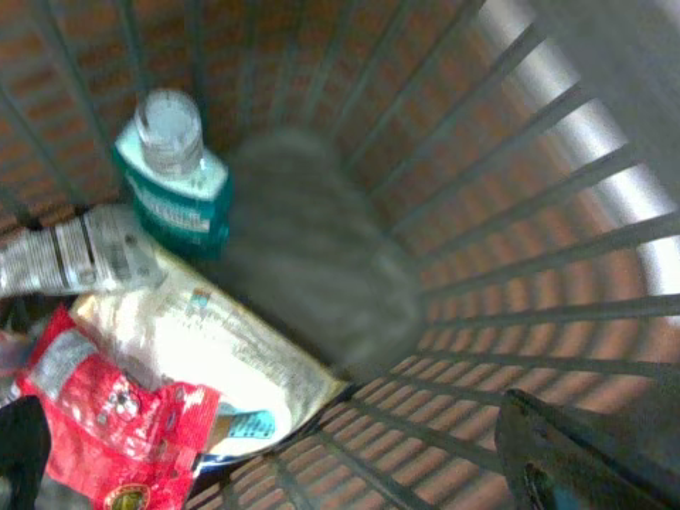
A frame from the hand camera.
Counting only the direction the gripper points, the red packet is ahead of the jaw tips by 12.8 centimeters.
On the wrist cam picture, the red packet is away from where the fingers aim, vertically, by 14.2 centimeters down.
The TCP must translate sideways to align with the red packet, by 8.8 centimeters to the left.
